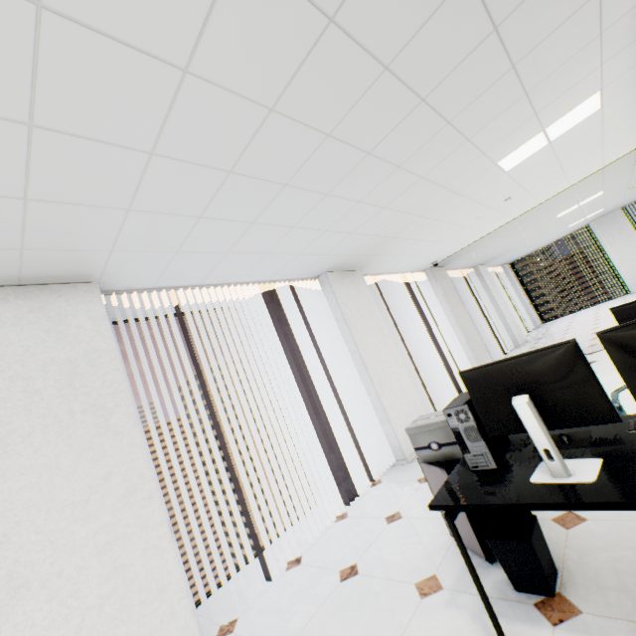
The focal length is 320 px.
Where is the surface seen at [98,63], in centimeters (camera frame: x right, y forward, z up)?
(-87, 127, 102)

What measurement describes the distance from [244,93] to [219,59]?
218mm

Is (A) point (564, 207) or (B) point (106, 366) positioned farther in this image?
(A) point (564, 207)

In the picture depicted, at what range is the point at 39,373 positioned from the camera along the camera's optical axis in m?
2.23

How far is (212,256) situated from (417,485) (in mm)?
3354

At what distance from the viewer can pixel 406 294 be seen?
330 inches

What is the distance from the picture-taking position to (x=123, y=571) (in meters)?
2.10

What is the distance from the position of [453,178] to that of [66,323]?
4000 millimetres

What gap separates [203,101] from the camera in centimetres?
159

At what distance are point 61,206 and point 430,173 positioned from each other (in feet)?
10.2

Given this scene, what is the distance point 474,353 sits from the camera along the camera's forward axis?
7551mm

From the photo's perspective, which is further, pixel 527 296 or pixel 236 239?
pixel 527 296

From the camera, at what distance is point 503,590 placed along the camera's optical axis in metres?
1.85

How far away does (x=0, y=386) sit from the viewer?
2.08 metres

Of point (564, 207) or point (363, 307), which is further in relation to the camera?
point (564, 207)

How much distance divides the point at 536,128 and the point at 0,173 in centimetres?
432

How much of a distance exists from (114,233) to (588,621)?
3.46 meters

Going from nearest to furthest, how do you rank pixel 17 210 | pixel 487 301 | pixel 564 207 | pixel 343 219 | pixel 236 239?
1. pixel 17 210
2. pixel 236 239
3. pixel 343 219
4. pixel 564 207
5. pixel 487 301

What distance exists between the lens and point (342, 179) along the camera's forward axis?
2.72 metres

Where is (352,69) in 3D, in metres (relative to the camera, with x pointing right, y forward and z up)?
(0.19, 1.75, 1.37)

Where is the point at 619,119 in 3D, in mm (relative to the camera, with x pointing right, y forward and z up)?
(3696, 3896, 2429)

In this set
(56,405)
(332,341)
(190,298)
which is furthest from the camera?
(332,341)

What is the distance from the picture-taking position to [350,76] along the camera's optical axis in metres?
1.79
